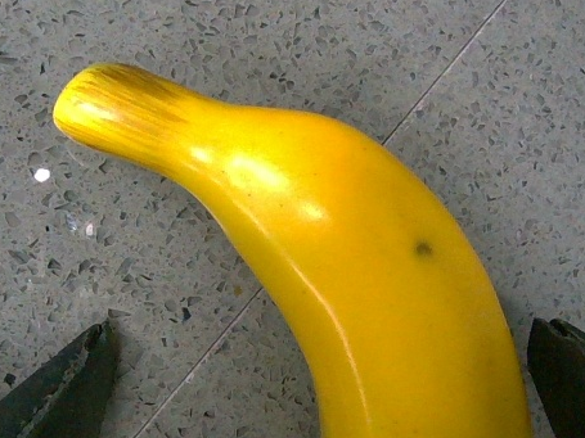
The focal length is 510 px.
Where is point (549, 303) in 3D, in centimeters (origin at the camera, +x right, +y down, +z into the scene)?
(7.0, 2.3, 14.3)

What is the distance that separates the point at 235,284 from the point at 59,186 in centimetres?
4.3

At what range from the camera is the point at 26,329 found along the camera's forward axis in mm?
99

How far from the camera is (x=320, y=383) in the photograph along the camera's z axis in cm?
9.4

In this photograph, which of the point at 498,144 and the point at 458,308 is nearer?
the point at 458,308

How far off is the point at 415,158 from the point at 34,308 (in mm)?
95

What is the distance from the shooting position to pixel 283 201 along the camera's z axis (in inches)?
3.52

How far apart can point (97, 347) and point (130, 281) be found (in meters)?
0.018

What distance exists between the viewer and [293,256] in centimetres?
8.8

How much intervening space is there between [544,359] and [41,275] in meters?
0.098

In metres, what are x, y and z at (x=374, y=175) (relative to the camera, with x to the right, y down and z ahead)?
(0.014, -0.008, 0.091)

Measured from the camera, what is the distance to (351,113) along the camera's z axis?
0.127 meters

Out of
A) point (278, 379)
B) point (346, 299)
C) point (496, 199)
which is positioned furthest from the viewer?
point (496, 199)

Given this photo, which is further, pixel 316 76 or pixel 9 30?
pixel 316 76

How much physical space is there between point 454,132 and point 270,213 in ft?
0.229

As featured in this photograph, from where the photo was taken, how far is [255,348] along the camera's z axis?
0.372 feet

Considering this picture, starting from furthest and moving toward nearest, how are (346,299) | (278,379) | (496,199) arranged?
1. (496,199)
2. (278,379)
3. (346,299)

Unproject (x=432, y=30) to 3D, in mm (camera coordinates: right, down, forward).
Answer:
(37, -50, 137)

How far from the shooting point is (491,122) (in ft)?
0.463

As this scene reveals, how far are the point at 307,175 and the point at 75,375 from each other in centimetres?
5.1

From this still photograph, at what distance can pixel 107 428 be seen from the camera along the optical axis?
78 millimetres

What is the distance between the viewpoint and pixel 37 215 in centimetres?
10.1
